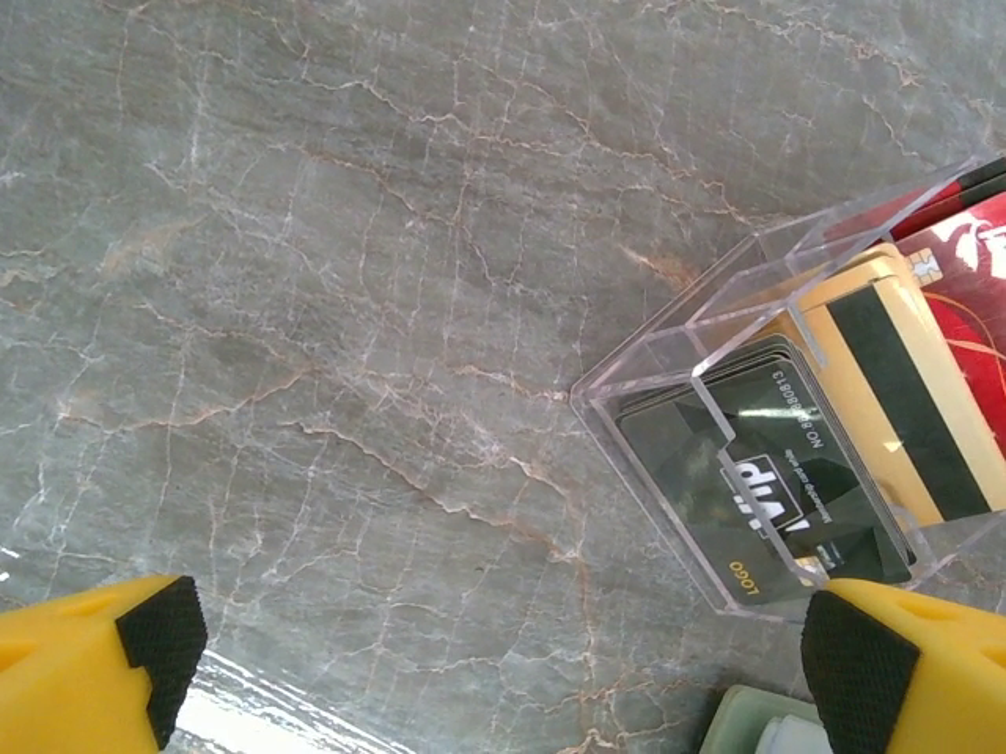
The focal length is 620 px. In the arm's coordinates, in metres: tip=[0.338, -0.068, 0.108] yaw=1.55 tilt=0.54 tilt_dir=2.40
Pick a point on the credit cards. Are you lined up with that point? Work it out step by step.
Credit cards: at (755, 487)
Where the gripper would land: (387, 479)
Gap right in the picture ≈ 0.107 m
Gap up in the picture ≈ -0.006 m
Picture right, in the arm's axes = (cos(yaw), sin(yaw)) = (cos(1.55), sin(1.55)) = (0.021, 1.000)
Picture up, in the arm's axes = (-sin(yaw), cos(yaw)) = (-1.000, 0.021)
Move = gap right * picture right + gap up * picture up = 0.107 * (0.021, 1.000) + (-0.006) * (-1.000, 0.021) = (0.008, 0.107) m
New position = tip + move = (0.338, -0.068) + (0.008, 0.107) = (0.346, 0.039) m
Distance to move = sqrt(0.008^2 + 0.107^2) = 0.107 m
Lined up (within 0.02 m)? 0.107 >= 0.02, so no
